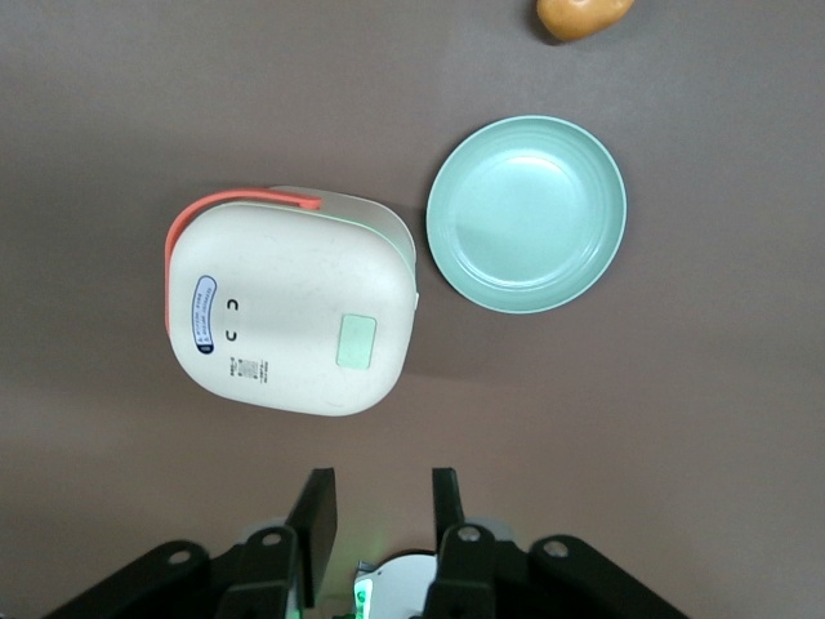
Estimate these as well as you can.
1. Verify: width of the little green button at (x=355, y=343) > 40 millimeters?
no
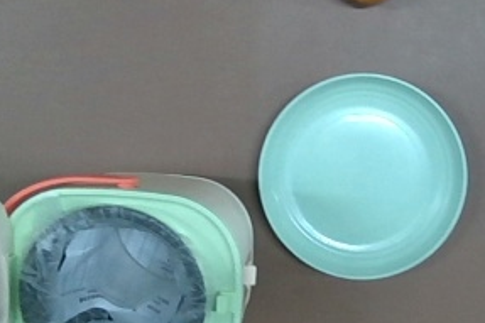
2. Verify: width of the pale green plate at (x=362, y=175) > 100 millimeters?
yes
